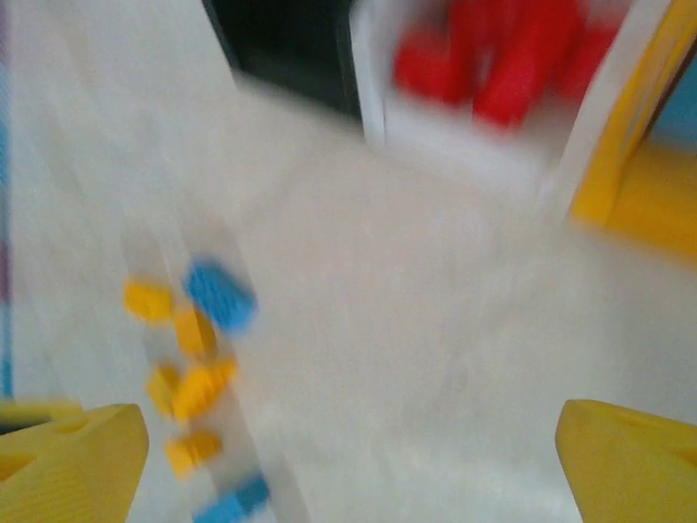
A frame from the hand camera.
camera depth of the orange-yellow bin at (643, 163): 7.4 inches.
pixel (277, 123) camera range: 13.0 inches.
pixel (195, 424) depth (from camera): 15.5 inches.
